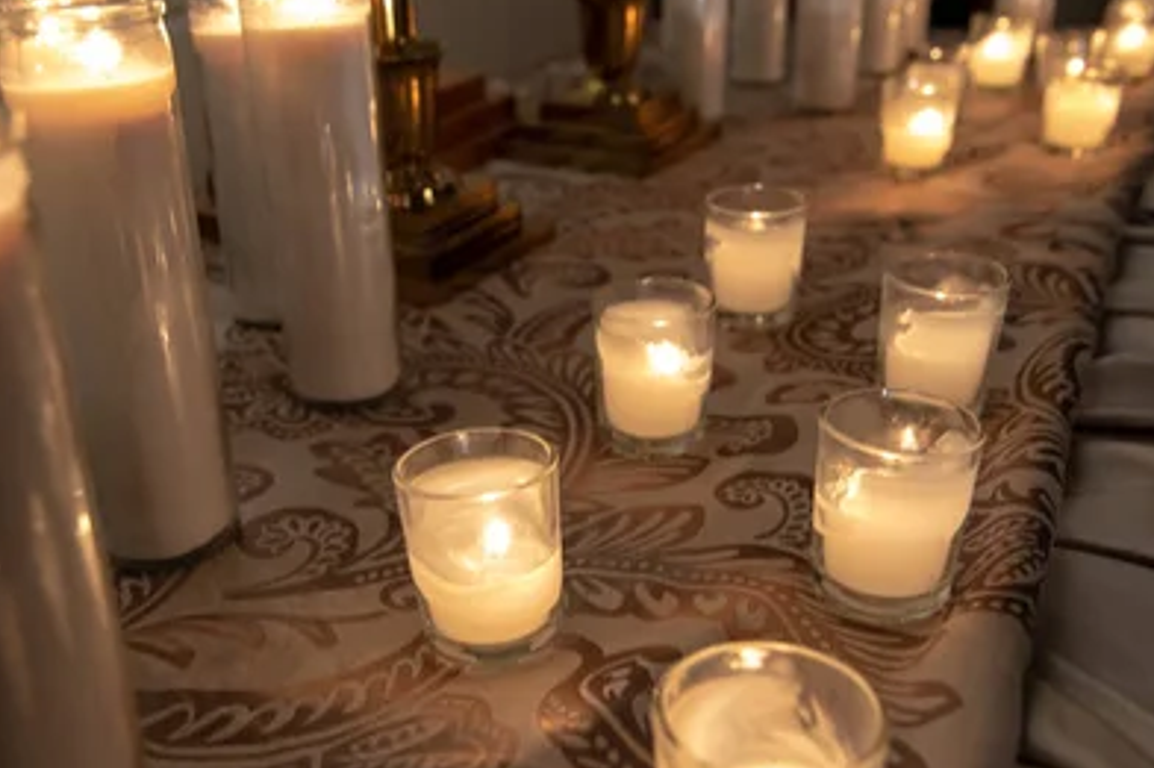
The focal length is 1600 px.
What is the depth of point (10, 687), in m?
0.392
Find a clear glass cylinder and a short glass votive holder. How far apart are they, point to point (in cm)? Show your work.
Clear glass cylinder: pixel (122, 263), depth ≈ 52.1 cm
Short glass votive holder: pixel (484, 539), depth ≈ 50.8 cm
Difference across the image ≈ 14.8 cm
Depth difference = 52.1 - 50.8 = 1.3 cm
Total distance = √(difference across the image² + depth difference²) = √(14.8² + 1.3²) = 14.9 cm
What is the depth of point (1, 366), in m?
0.377
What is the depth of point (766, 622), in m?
0.521
